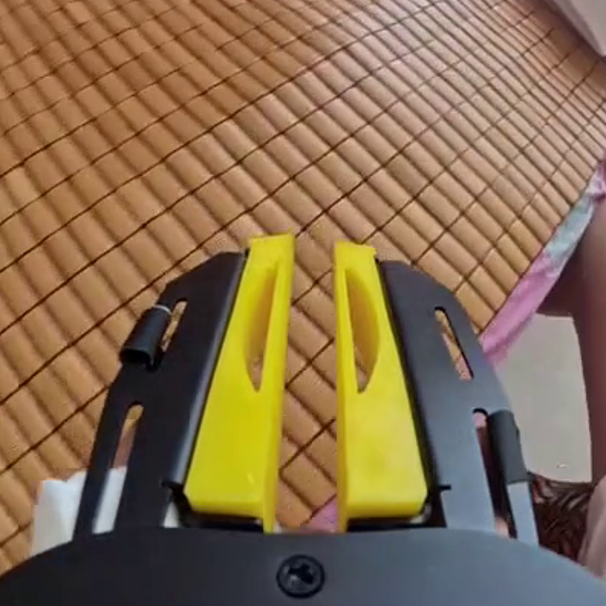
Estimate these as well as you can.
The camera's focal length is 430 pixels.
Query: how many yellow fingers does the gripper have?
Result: Two
Query: Compare the bamboo mat near (84, 100) with the surface at (599, 45): which one is closer to the camera?
Result: bamboo mat near (84, 100)
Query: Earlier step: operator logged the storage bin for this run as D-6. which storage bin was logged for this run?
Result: The storage bin logged for this run was D-6.
Query: What's the camera depth reading for the surface at (178, 256), in inches?
Result: 12.1
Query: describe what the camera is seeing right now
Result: The gripper is open over a surface covered by a tan mat made of small tiles. Nothing is held between the jaws. Pinkish fabric shows along the mat's right edge, and something white is at the lower left.
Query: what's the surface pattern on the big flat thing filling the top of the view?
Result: A grid of small rectangular tiles with dark lines
Query: From the viewpoint of this shot, is the surface at (158, 207) under 20 in away?
Result: yes
